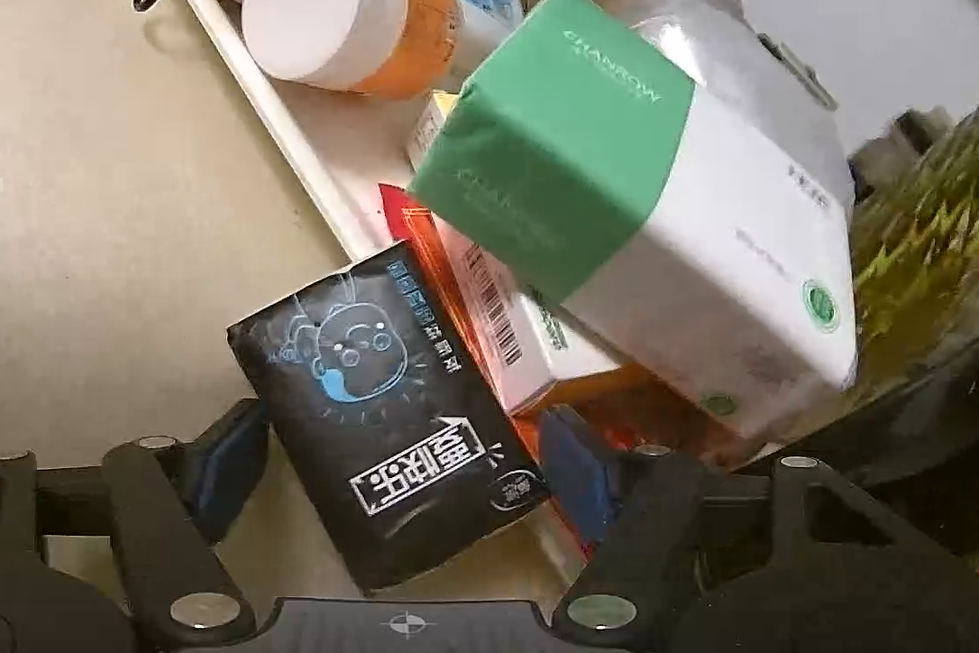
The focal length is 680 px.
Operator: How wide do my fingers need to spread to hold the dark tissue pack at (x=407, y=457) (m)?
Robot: ~0.043 m
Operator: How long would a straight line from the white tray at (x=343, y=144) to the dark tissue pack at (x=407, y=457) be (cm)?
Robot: ~11.8 cm
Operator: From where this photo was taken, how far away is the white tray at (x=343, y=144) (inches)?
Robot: ~8.7 in
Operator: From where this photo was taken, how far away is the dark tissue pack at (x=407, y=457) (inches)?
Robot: ~5.4 in
